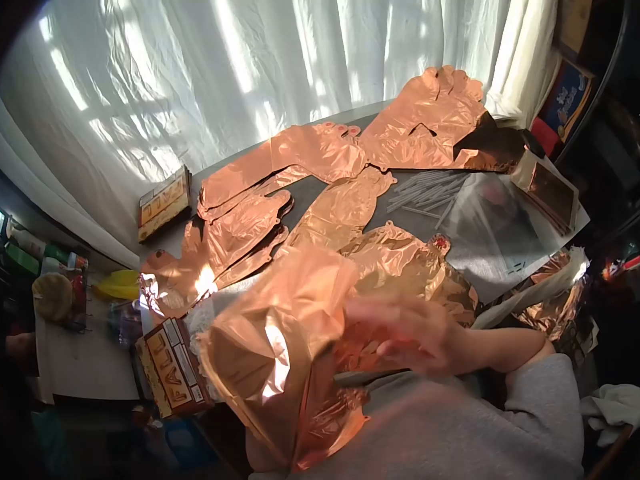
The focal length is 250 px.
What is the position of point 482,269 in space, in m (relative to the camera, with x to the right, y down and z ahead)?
(0.301, 0.057, 0.383)

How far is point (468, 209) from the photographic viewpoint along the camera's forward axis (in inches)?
16.88

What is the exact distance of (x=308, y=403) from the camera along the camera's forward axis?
7.93 inches

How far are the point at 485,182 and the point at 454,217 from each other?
0.137 m

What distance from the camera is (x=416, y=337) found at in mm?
192

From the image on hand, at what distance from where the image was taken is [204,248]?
20.40 inches

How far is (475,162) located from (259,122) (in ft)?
1.845

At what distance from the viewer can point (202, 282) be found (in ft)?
1.593

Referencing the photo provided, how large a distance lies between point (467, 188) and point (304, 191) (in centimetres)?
35.8

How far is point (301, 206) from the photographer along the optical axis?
1.672 feet

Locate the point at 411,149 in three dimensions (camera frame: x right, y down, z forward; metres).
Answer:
(0.211, -0.213, 0.516)

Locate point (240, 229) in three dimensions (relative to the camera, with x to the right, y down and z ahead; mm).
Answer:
(-170, -22, 507)

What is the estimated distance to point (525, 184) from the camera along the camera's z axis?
41.4 centimetres

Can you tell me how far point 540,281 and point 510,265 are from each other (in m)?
0.377

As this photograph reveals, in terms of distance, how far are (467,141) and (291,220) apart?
467 mm

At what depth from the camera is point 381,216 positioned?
0.464m

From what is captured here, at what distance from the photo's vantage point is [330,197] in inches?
19.79
